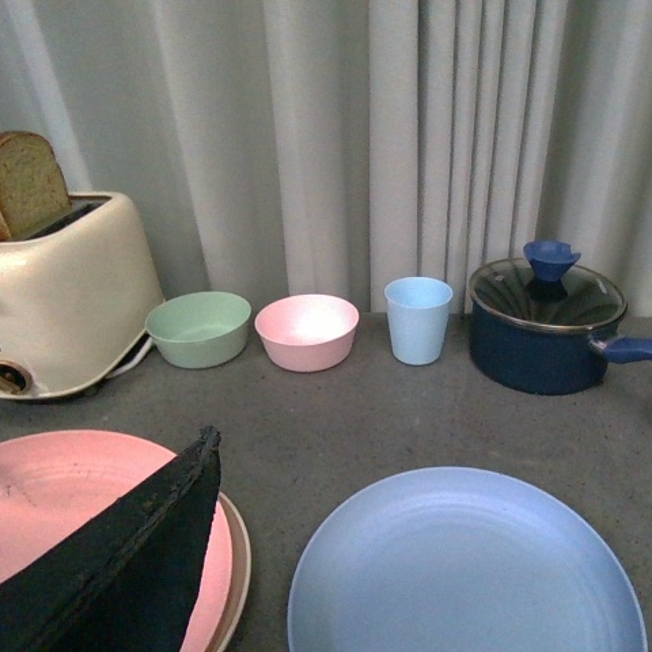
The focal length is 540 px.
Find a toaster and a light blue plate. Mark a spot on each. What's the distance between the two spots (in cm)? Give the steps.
Toaster: pixel (59, 302), depth ≈ 50.4 cm
Light blue plate: pixel (447, 560), depth ≈ 39.2 cm
Offset across the image ≈ 40.4 cm
Depth offset = 50.4 - 39.2 = 11.2 cm
Total distance = sqrt(offset across the image^2 + depth offset^2) = sqrt(40.4^2 + 11.2^2) = 41.9 cm
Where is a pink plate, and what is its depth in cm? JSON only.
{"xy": [34, 488], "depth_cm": 41.5}
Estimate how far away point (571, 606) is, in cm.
36.0
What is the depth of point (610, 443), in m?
0.510
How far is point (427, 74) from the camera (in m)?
0.560
